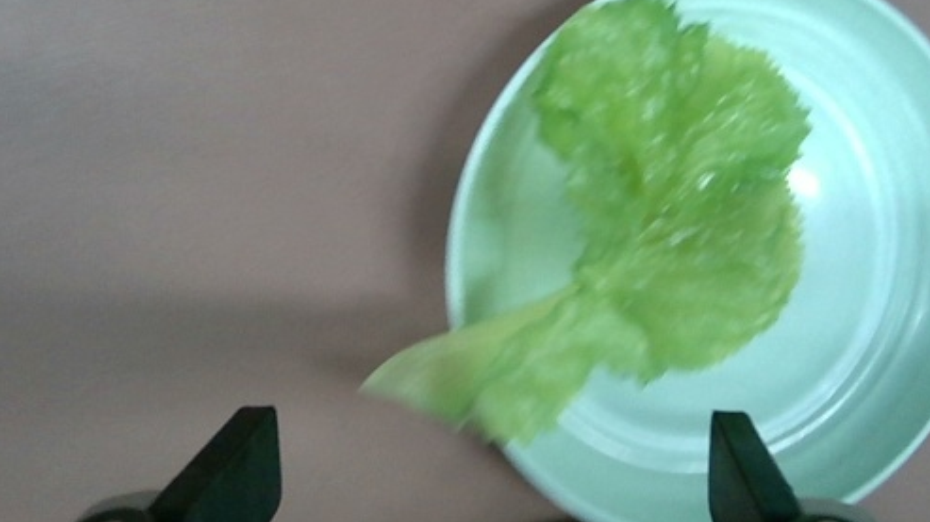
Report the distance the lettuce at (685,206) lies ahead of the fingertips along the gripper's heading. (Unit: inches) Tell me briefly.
Looks like 3.3 in.
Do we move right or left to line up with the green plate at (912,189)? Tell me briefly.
Right.
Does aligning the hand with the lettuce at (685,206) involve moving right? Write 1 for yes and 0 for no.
1
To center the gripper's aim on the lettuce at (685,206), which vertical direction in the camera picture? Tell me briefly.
It has to go up to point at the lettuce at (685,206).
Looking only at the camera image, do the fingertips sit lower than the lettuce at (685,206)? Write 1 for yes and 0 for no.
1.
